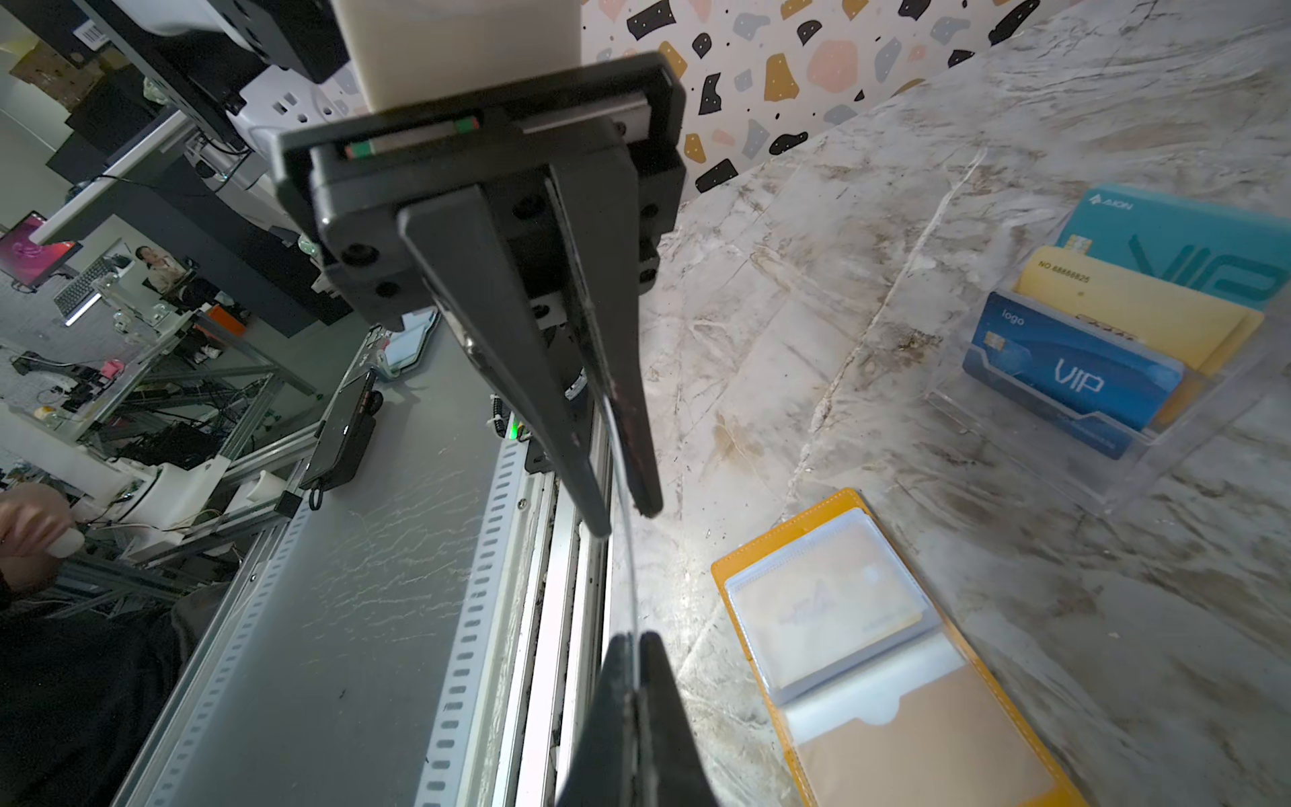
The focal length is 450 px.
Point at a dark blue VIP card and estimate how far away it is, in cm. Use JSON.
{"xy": [1070, 370], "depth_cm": 23.4}
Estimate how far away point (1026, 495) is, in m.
0.245
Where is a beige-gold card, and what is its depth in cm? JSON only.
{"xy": [1131, 308], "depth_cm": 22.2}
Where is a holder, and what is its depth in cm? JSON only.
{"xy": [928, 762], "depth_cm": 20.3}
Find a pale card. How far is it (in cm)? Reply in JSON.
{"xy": [824, 600], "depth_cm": 25.2}
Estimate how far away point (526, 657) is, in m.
0.335
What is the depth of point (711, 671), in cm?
27.2
